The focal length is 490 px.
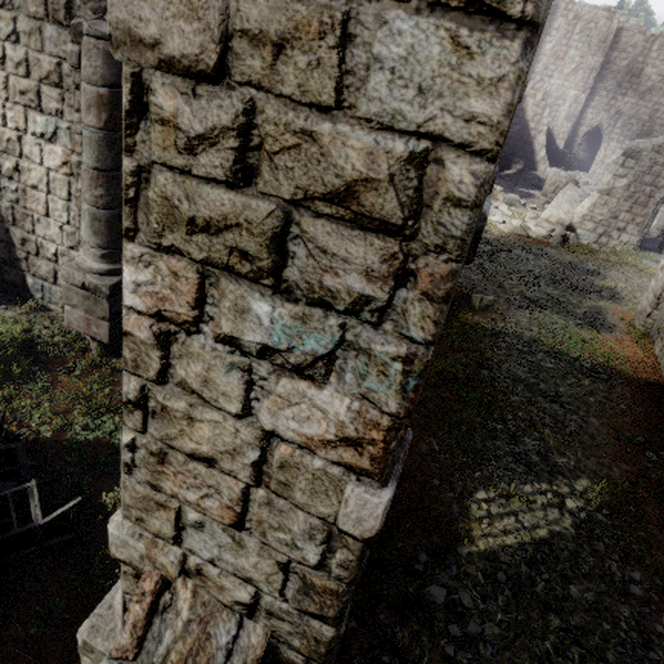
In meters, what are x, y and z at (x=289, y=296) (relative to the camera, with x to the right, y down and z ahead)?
(-0.16, -0.14, 1.79)

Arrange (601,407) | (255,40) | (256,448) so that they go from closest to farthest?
1. (255,40)
2. (256,448)
3. (601,407)

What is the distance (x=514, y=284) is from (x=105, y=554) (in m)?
15.0

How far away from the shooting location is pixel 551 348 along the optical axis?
1362 cm

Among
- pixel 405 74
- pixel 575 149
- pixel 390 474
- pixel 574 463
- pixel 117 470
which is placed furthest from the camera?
pixel 575 149

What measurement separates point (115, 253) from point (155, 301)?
6.93m

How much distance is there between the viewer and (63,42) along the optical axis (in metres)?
7.20

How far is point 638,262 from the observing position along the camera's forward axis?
22.8 m

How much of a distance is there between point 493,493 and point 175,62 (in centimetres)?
848

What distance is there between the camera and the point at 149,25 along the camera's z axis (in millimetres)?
1477

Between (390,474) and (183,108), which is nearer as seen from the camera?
(183,108)

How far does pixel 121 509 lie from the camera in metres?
2.83

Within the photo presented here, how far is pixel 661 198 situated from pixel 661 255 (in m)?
3.10

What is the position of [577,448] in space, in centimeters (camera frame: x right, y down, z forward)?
(494, 229, 1010)

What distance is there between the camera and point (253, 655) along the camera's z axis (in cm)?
276

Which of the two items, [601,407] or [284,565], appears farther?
[601,407]

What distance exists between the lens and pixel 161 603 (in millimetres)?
2830

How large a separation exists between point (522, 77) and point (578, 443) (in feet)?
34.4

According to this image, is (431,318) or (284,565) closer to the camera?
(431,318)

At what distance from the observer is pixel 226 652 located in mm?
2786

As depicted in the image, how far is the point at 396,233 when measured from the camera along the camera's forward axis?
60.8 inches

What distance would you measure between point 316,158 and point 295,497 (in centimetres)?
147

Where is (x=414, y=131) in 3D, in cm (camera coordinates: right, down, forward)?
(24, -59, 138)
